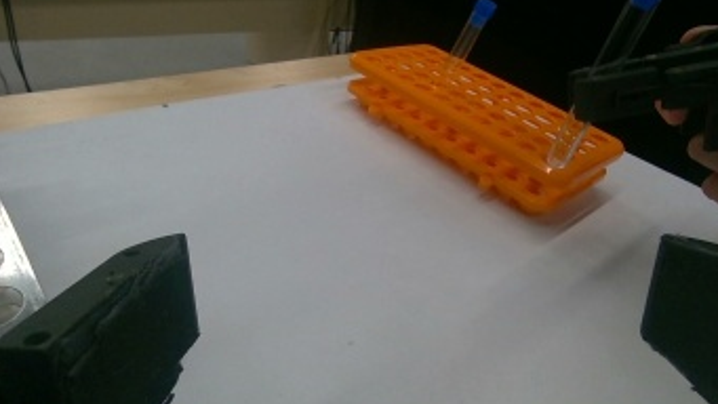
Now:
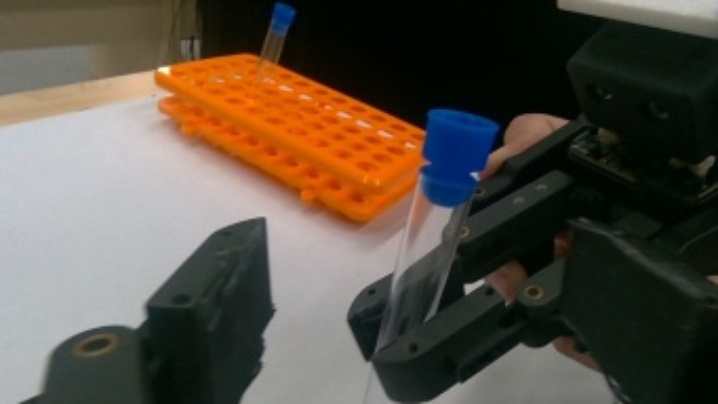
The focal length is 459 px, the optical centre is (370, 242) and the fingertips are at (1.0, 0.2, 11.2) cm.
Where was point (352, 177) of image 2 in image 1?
[536, 167]
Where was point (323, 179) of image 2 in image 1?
[501, 168]
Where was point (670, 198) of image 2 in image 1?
out of view
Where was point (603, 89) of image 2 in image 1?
out of view
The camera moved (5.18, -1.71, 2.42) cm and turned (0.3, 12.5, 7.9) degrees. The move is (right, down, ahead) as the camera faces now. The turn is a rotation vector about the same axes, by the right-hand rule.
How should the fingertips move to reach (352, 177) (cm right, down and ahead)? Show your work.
In image 1: (536, 167)
Lens distortion: small
Without the rotation = (536, 167) rotated by (-0.3, -12.5, -7.9) degrees = (419, 159)
Shift in x = 419 - 352 = 67 px
Pixels from centre = 419 - 370 = 49 px
Depth = (focal length · move right - pixels from centre · move ahead) / shift = (459 · 5.18 - 49 · 2.42) / 67 = (2377.62 - 118.58) / 67 = 2259.04 / 67 = 33.7 cm
Right of the camera = (x - centre x) · depth / focal length = (352 - 370) · 33.7 / 459 = -1.3 cm
Down from the camera = (y - centre y) · depth / focal length = (177 - 242) · 33.7 / 459 = -4.8 cm
From the fingertips = (right, down, depth) - fingertips = (-1.3, -4.8, 33.7) - (1.0, 0.2, 11.2) = (-2.3, -5.0, 22.5) cm
Between the fingers? no
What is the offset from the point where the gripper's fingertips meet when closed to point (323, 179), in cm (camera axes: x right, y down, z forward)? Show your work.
In image 1: (501, 168)
Lens distortion: small
Without the rotation = (501, 168) rotated by (-0.3, -12.5, -7.9) degrees = (387, 163)
Shift in x = 387 - 323 = 64 px
Pixels from centre = 387 - 370 = 17 px
Depth = (focal length · move right - pixels from centre · move ahead) / shift = (459 · 5.18 - 17 · 2.42) / 64 = (2377.62 - 41.14) / 64 = 2336.48 / 64 = 36.5 cm
Right of the camera = (x - centre x) · depth / focal length = (323 - 370) · 36.5 / 459 = -3.7 cm
Down from the camera = (y - centre y) · depth / focal length = (179 - 242) · 36.5 / 459 = -5.0 cm
From the fingertips = (right, down, depth) - fingertips = (-3.7, -5.0, 36.5) - (1.0, 0.2, 11.2) = (-4.7, -5.2, 25.3) cm
Between the fingers? no
